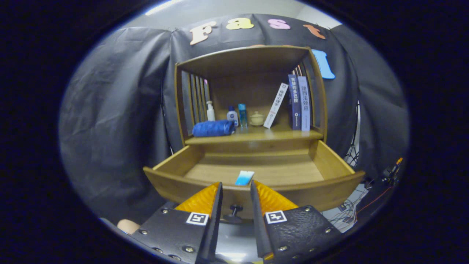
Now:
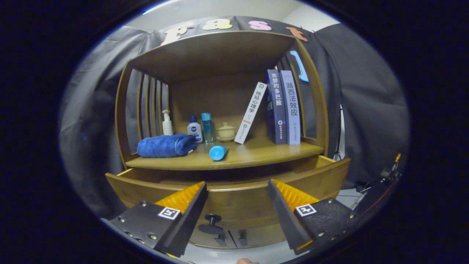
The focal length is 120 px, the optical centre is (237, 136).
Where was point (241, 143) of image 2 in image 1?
[268, 127]
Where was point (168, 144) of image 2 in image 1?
[219, 127]
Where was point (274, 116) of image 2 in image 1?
[292, 109]
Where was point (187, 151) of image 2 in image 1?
[231, 132]
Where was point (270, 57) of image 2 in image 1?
[291, 62]
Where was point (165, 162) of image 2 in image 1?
[217, 139]
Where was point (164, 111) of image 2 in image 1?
[208, 102]
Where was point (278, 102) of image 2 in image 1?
[295, 100]
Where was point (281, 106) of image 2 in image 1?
[297, 102]
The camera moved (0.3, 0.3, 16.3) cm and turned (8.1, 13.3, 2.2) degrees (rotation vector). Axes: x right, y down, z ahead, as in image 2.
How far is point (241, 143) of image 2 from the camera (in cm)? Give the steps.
Same point in image 1: (268, 127)
Lens distortion: small
Corrected for the turn = (268, 127) rotated by (-8.1, -13.3, -2.2) degrees = (239, 143)
Disparity in x = 239 − 241 = -2 px, too small to triangulate
Depth ≈ 40.6 cm
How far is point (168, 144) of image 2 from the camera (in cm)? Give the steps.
Same point in image 1: (219, 127)
Lens distortion: too large to triangulate
Depth ≈ 28.4 cm
